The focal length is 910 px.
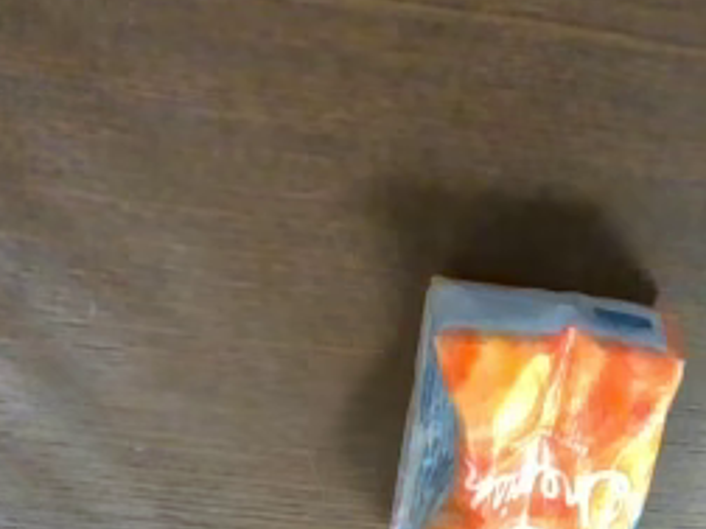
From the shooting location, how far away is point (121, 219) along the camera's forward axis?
0.671ft

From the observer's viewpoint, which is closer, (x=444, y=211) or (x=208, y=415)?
(x=444, y=211)

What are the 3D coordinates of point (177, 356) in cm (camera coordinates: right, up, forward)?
(-3.9, -2.2, 21.5)

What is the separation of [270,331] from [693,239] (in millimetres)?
95

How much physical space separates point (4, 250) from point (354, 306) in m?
0.077

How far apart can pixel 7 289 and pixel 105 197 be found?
0.112 ft

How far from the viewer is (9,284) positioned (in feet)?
0.706

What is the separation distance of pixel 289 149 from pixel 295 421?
6.5cm

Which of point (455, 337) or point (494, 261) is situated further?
point (494, 261)

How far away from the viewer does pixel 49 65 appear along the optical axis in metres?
0.195

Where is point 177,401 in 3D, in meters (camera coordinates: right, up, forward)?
(-0.040, -0.033, 0.220)

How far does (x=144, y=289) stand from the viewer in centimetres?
21.0

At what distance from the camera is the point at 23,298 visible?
0.216m

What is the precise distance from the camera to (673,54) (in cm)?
17.1

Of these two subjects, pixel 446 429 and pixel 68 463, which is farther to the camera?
pixel 68 463

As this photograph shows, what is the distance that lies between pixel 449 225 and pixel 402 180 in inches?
0.54

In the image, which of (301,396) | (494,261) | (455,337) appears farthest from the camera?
(301,396)

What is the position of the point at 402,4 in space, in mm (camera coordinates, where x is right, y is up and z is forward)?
(10, 49, 178)

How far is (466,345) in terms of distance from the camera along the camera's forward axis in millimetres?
172

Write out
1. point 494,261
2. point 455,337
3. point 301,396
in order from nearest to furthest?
point 455,337
point 494,261
point 301,396

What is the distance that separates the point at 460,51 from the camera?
0.587 feet

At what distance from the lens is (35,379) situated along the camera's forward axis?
0.224m

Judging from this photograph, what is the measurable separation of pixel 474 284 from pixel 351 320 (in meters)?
0.029
